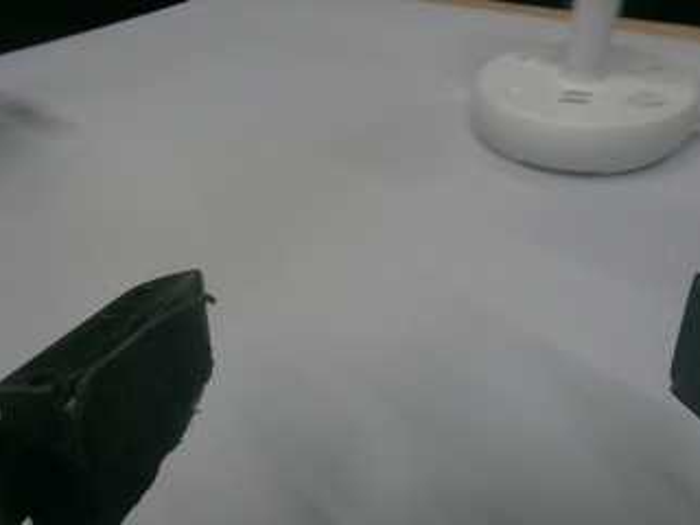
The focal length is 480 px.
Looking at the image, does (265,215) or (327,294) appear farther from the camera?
(265,215)

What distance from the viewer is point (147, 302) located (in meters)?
0.077

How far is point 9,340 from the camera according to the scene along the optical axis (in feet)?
0.660

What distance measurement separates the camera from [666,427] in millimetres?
136

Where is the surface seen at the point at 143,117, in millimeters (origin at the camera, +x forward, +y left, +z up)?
(347, 145, 102)

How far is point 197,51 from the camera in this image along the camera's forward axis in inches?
17.37

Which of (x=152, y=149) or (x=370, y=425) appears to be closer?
(x=370, y=425)

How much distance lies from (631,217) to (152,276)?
0.217 metres

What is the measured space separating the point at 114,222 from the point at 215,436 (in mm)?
147

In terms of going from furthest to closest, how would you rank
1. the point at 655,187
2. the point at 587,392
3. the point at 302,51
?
the point at 302,51
the point at 655,187
the point at 587,392

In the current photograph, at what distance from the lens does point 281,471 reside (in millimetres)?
145

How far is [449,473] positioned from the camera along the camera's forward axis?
0.448 ft

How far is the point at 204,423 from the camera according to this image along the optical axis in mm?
161

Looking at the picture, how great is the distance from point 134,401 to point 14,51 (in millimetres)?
607

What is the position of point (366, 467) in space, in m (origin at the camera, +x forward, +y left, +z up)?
(0.142, -0.005, -0.061)

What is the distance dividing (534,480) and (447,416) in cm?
3.1

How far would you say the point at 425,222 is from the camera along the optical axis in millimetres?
222

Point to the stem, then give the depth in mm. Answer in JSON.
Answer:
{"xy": [591, 31], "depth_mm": 227}
